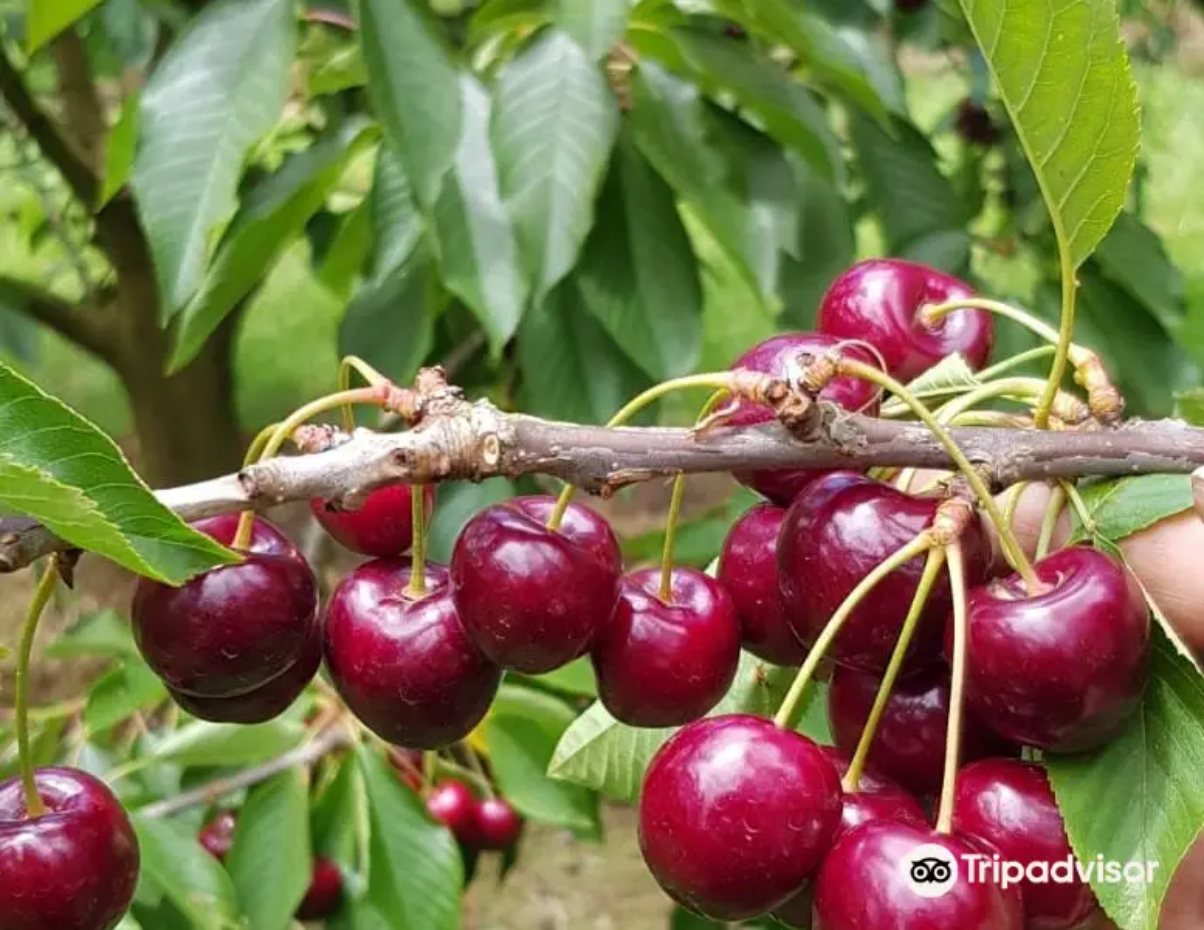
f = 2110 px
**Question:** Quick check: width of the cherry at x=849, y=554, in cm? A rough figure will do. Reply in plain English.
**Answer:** To fit around the cherry at x=849, y=554, the fingers should spread 3 centimetres.

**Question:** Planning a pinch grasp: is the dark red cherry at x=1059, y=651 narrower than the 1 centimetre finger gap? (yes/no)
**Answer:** no

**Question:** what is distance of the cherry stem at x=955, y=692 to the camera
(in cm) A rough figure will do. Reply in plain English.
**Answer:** Looking through the camera, the cherry stem at x=955, y=692 is about 28 centimetres away.

